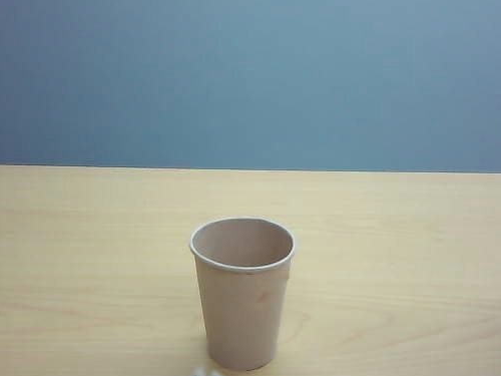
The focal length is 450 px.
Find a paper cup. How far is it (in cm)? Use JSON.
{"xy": [240, 295], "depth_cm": 28.9}
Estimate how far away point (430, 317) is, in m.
0.388
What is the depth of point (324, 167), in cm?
72.8
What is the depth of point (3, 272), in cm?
44.5
